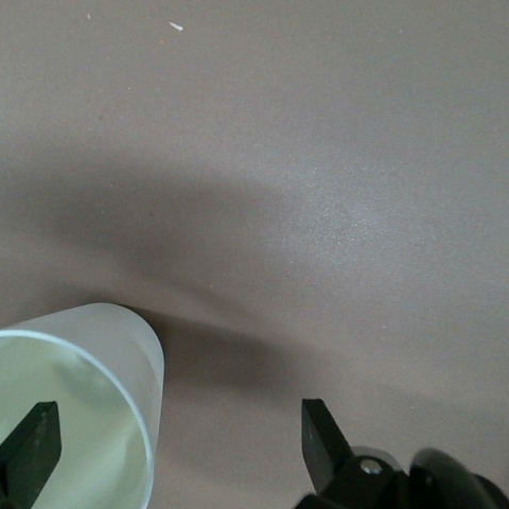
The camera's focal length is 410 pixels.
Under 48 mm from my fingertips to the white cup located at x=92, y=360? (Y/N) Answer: N.
